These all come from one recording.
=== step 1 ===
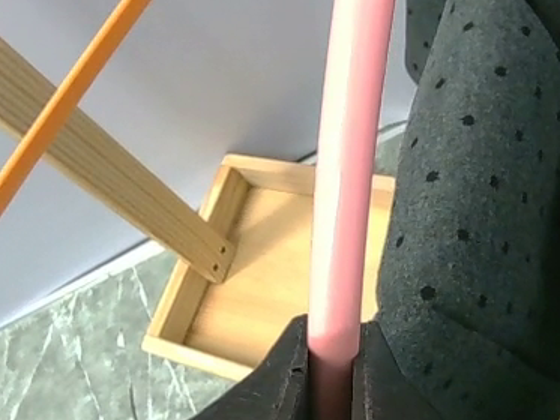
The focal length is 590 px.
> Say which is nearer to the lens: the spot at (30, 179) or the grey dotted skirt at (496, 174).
the grey dotted skirt at (496, 174)
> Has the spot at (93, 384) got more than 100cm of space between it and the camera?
no
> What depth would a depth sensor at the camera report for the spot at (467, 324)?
17.8cm
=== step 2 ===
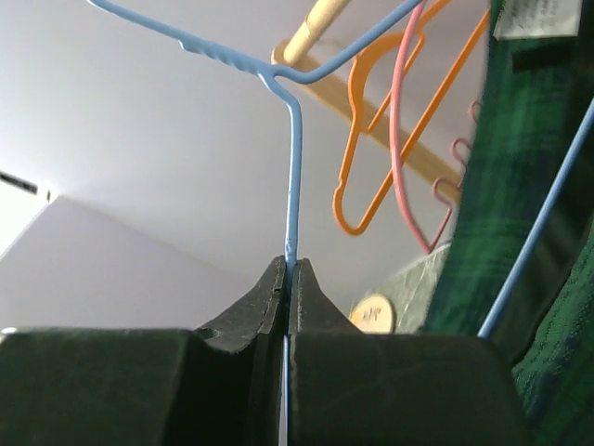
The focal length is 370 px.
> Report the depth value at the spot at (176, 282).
103.9cm
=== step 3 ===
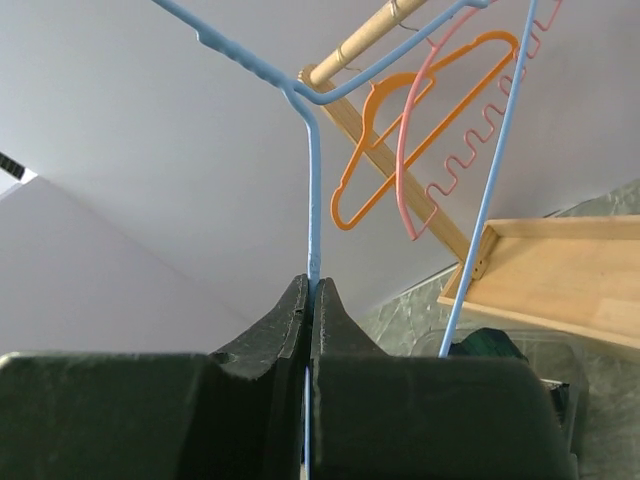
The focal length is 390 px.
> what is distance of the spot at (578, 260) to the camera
72.4cm
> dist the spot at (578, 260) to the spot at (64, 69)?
110.0cm
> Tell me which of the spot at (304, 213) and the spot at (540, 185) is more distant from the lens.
the spot at (304, 213)
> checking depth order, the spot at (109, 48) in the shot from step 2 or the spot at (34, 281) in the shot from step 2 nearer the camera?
the spot at (109, 48) in the shot from step 2
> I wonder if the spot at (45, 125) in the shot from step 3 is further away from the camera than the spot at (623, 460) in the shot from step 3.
yes
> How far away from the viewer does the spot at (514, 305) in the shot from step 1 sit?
18.3cm
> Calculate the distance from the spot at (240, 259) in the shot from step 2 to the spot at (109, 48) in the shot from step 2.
62.6cm
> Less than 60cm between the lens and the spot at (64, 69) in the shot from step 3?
no
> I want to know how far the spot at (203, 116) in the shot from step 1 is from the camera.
63.7cm
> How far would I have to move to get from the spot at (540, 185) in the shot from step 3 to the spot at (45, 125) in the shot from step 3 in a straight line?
113.0cm
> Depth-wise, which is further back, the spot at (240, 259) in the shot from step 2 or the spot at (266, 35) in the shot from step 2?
the spot at (240, 259) in the shot from step 2
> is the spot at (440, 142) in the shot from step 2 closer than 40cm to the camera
no
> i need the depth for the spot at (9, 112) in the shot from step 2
80.0cm
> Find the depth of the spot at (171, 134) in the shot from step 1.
64.3cm
